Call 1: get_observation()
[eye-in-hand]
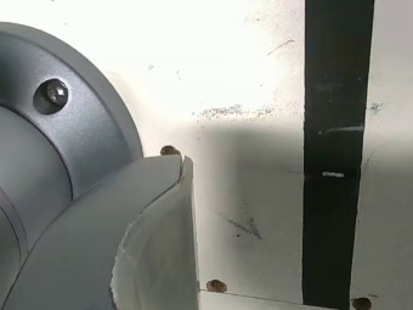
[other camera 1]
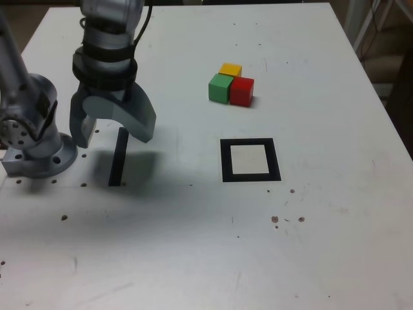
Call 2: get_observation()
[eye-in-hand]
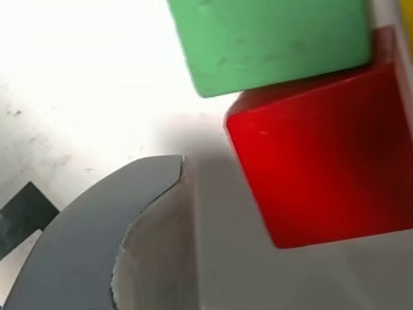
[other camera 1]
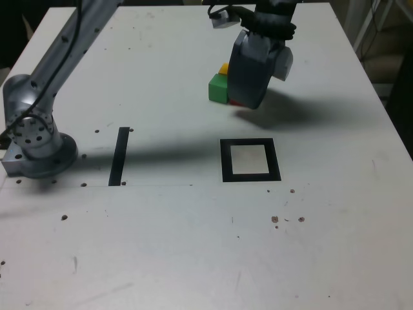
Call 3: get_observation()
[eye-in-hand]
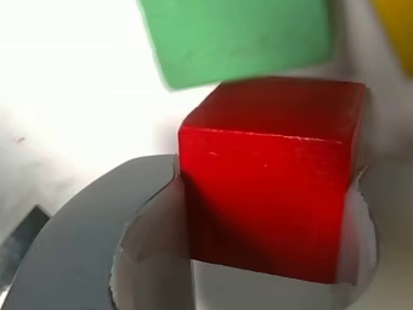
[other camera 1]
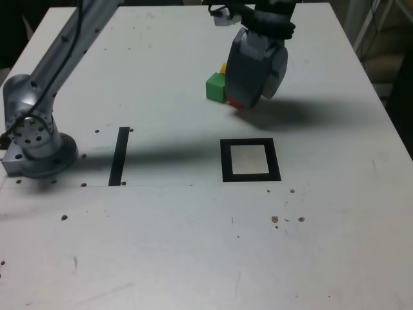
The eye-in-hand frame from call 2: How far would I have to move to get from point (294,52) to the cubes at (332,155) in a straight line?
About 2.5 cm.

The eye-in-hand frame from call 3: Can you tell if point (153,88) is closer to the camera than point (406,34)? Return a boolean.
False

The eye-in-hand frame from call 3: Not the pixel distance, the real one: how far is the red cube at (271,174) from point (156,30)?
About 4.2 cm.

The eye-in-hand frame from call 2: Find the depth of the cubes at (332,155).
About 11.1 cm.

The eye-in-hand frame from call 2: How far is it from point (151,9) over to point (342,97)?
About 7.5 cm.

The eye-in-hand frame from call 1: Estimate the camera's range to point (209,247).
About 20.8 cm.

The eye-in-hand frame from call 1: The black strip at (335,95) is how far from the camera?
About 16.1 cm.

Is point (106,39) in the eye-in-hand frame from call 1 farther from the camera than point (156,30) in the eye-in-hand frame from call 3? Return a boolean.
True

